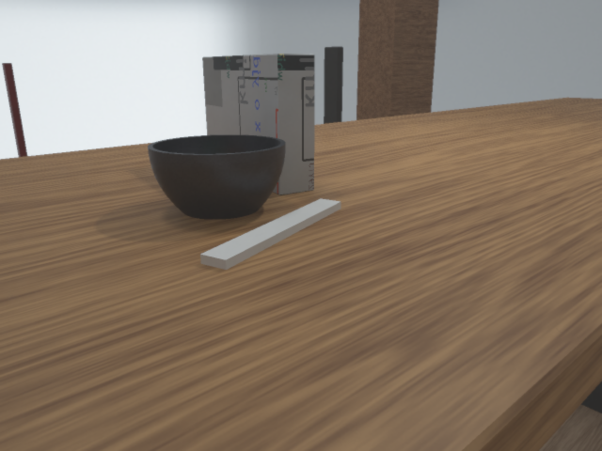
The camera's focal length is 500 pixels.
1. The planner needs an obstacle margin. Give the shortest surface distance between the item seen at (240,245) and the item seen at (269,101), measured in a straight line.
40 millimetres
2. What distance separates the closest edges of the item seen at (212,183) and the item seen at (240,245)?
21 millimetres
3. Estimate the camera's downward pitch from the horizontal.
18 degrees
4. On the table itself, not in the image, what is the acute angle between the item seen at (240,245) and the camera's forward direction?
31 degrees
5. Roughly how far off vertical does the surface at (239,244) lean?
90 degrees
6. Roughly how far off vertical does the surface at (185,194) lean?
26 degrees
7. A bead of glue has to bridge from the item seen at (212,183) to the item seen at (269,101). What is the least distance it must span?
7 millimetres
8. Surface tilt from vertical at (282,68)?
0 degrees
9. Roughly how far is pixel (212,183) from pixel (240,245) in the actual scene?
56 millimetres
